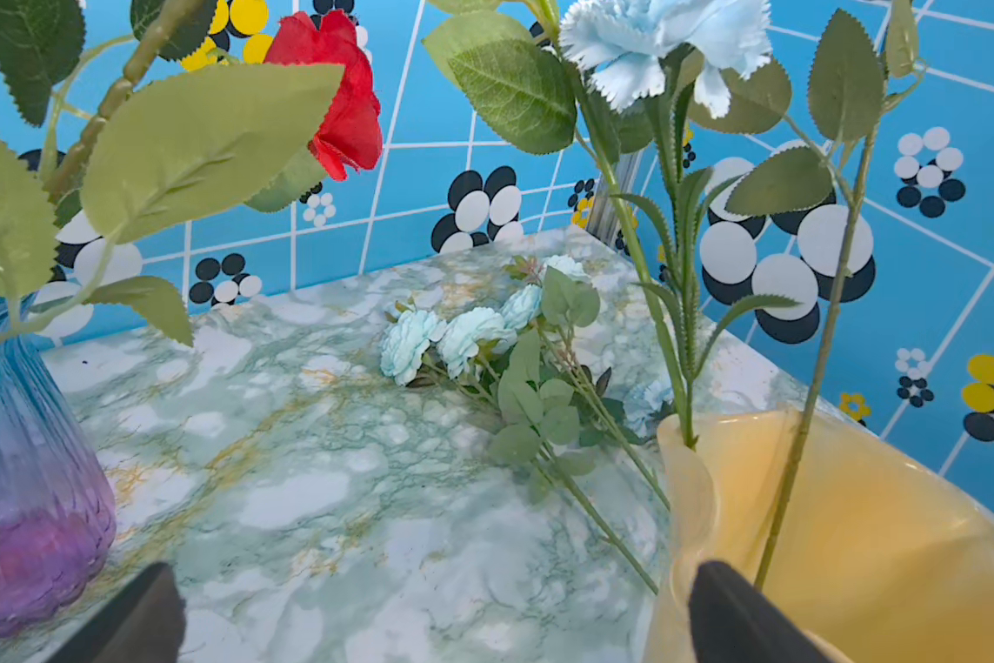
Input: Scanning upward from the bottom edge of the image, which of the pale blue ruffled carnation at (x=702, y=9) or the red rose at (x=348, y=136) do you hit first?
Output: The red rose
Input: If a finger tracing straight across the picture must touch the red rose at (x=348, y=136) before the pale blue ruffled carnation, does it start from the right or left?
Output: Left
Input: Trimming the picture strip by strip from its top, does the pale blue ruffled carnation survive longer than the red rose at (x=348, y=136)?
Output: No
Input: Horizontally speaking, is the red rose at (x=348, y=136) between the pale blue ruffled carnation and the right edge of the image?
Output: No
